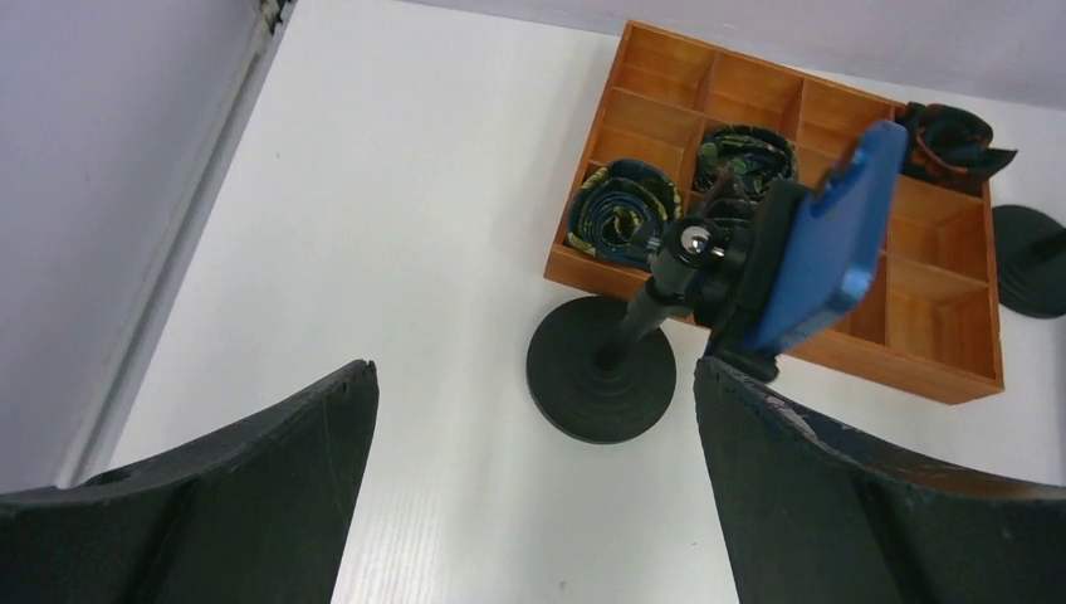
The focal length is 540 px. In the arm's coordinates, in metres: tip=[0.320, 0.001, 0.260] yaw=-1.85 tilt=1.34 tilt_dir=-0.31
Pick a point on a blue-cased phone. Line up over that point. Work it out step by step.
Blue-cased phone: at (830, 239)
Going straight down, the gripper lands at: (500, 488)
Error right in the picture ≈ 0.093 m
Error up in the picture ≈ 0.043 m
Picture right, in the arm's axes = (cos(yaw), sin(yaw)) = (cos(-1.85), sin(-1.85)) = (-0.276, -0.961)
Picture up, in the arm's axes = (-sin(yaw), cos(yaw)) = (0.961, -0.276)
Move = error right · picture right + error up · picture up = 0.093 · (-0.276, -0.961) + 0.043 · (0.961, -0.276) = (0.016, -0.101) m
New position = tip + move = (0.320, 0.001) + (0.016, -0.101) = (0.336, -0.100) m
Length of the move = √(0.016² + (-0.101)²) = 0.102 m
Already lined up (within 0.02 m)? 0.102 ≥ 0.02, so no
